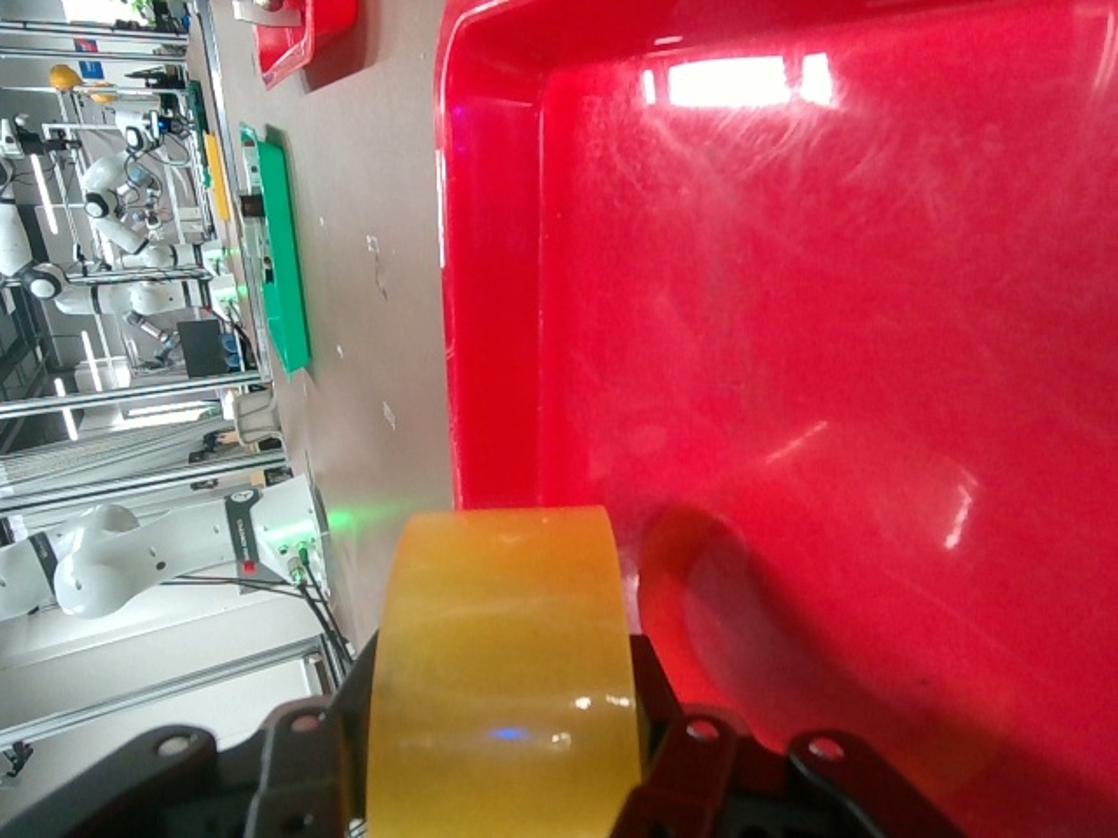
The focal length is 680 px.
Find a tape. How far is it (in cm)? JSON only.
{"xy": [498, 646], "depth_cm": 12.5}
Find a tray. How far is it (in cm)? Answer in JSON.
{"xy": [821, 313], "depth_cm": 13.1}
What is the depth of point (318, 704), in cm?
12.4
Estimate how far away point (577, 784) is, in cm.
11.6
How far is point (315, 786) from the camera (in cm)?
9.5
